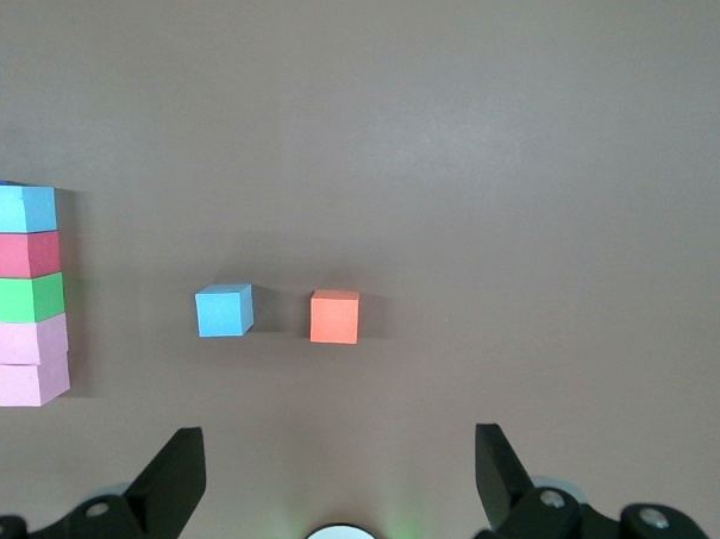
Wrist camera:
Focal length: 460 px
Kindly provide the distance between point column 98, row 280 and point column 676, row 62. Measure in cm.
85.6 cm

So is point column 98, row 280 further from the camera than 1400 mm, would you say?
no

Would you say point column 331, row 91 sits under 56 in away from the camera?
yes

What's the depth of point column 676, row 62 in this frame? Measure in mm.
596 mm

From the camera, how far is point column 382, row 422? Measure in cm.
69.6 cm

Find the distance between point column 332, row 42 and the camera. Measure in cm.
60.8 cm

